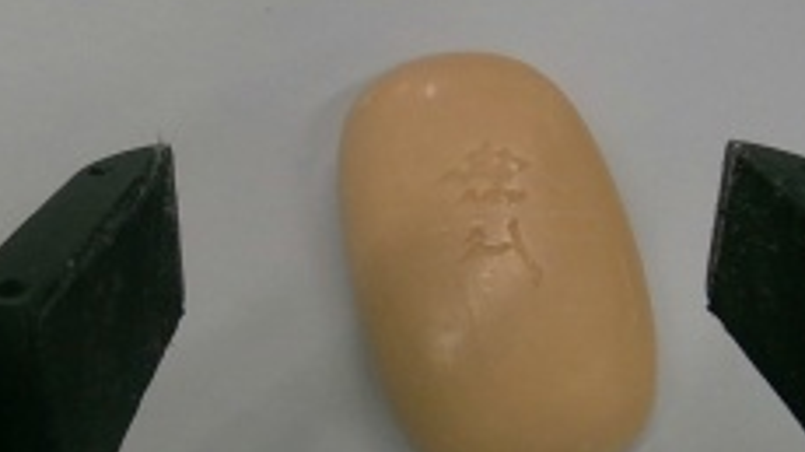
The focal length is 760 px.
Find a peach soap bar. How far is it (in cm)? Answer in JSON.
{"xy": [498, 261], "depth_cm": 14.1}
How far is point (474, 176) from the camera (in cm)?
15.0
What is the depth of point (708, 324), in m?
0.161
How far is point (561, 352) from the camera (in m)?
0.135
